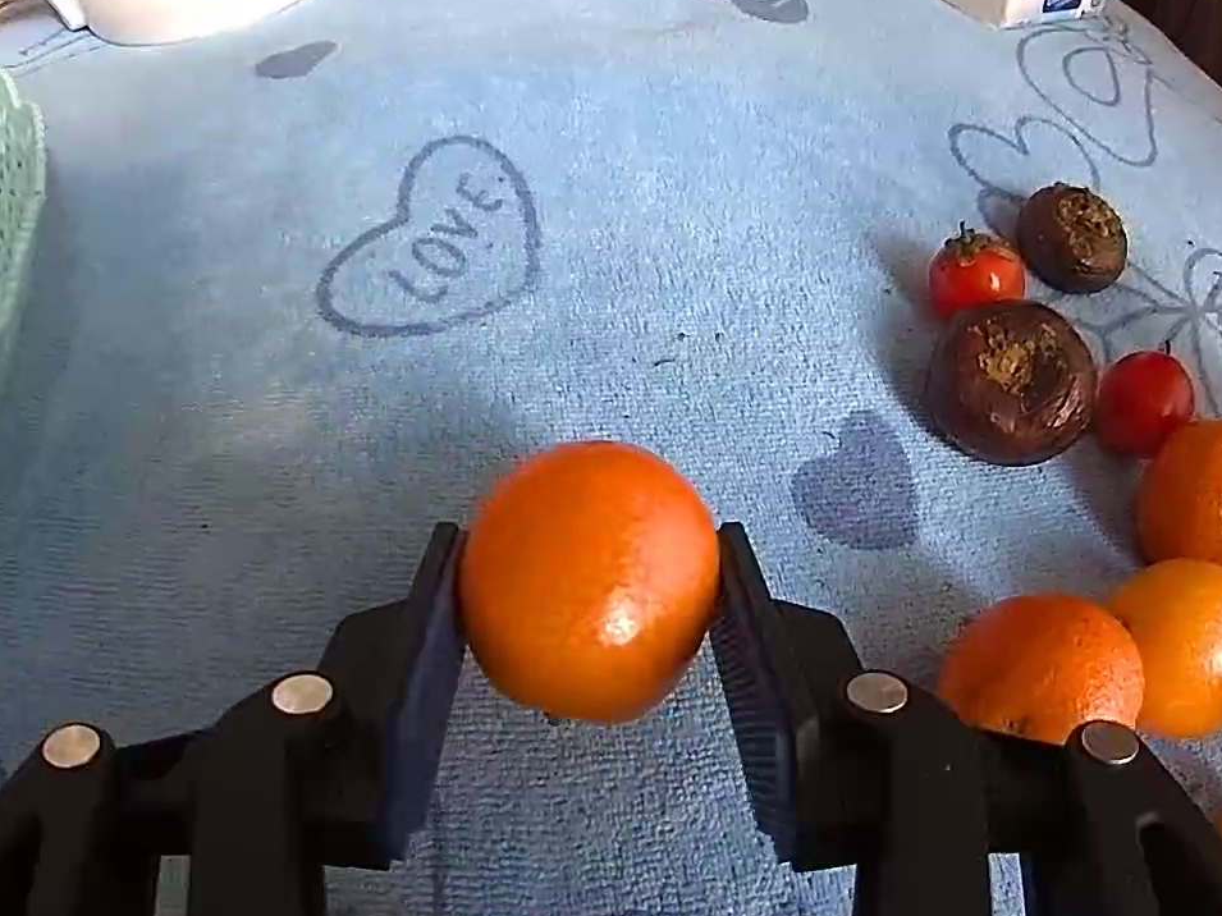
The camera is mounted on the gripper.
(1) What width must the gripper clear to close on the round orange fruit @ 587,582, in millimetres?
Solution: 35 millimetres
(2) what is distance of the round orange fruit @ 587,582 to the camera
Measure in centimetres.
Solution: 9.6 centimetres
